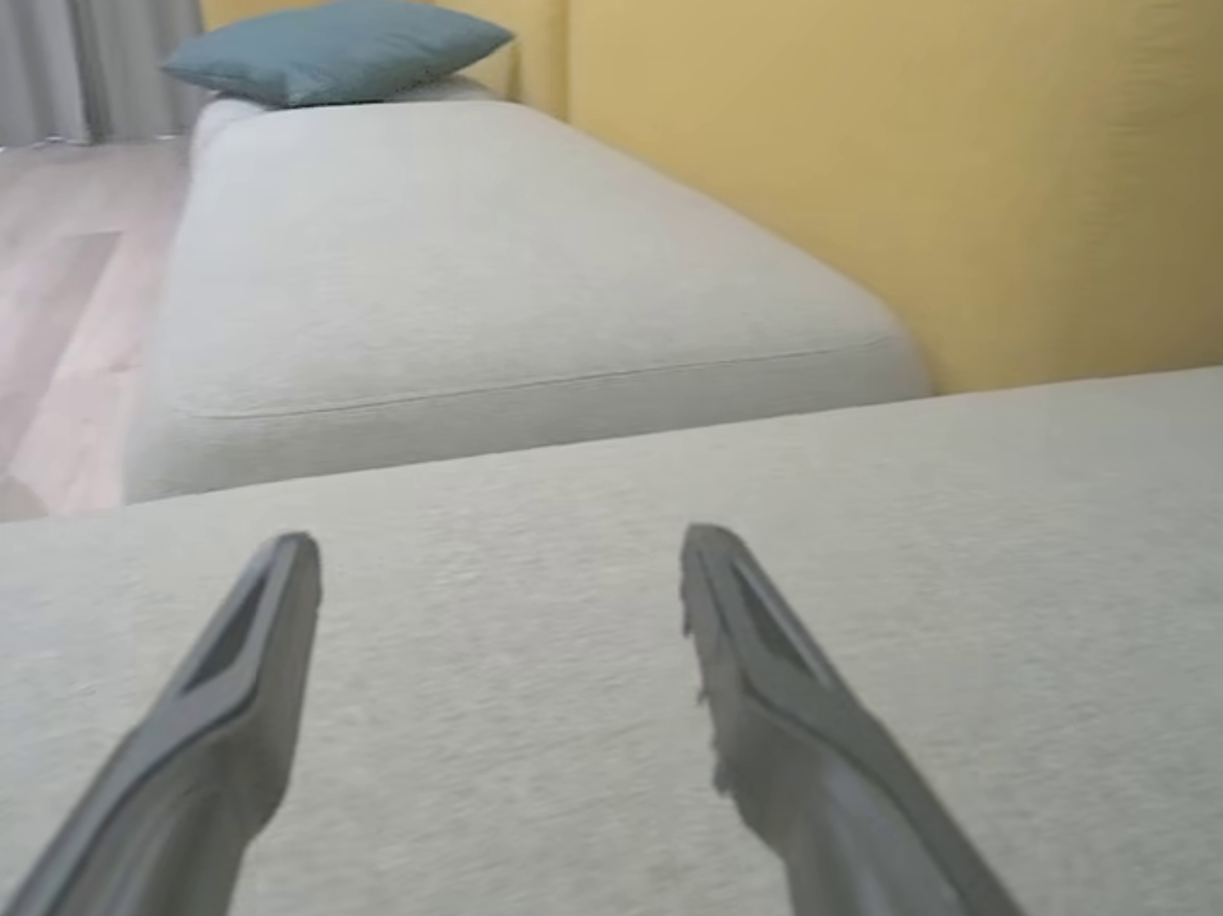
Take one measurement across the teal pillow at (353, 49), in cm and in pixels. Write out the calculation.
True size ≈ 63.5 cm
Edge pixels: (166, 62), (509, 39)
Apparent size = √((509 - 166)² + (62 - 39)²) = 344 px
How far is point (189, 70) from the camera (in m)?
1.668
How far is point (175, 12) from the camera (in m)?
3.245
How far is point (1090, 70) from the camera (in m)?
0.545
